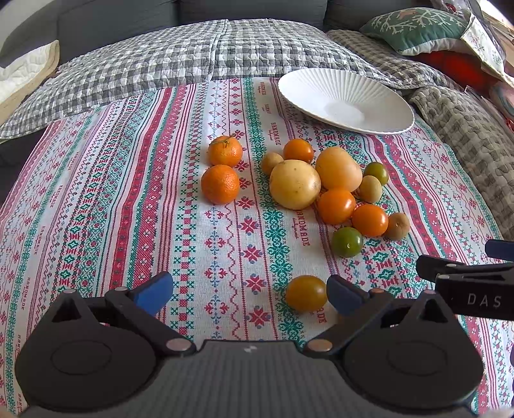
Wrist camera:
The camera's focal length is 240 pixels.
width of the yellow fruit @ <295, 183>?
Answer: Roughly 5 centimetres.
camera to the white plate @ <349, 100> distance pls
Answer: Close to 34 centimetres.
